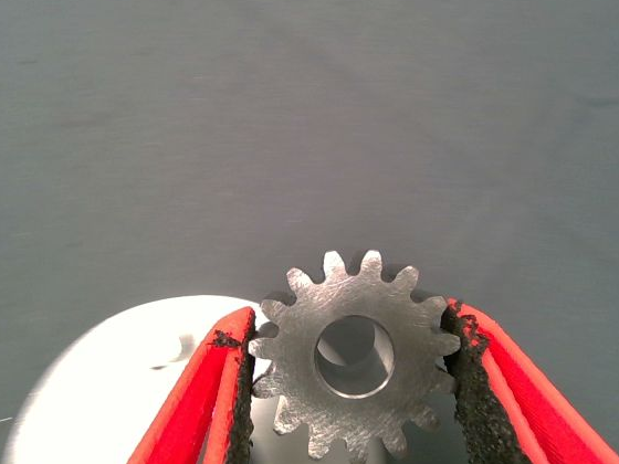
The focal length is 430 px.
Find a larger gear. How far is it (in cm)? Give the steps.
Position in the image: (350, 417)
Opposite edges: (260, 338), (450, 376)
Size in the image = sqrt((450 - 260)**2 + (376 - 338)**2) = 194 px
True size ~ 3.6 cm
Depth = focal length * true size / size in the image = 430 * 3.6 / 194 = 8.0 cm
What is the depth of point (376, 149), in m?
0.182
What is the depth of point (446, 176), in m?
0.182
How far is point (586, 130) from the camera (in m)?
0.187
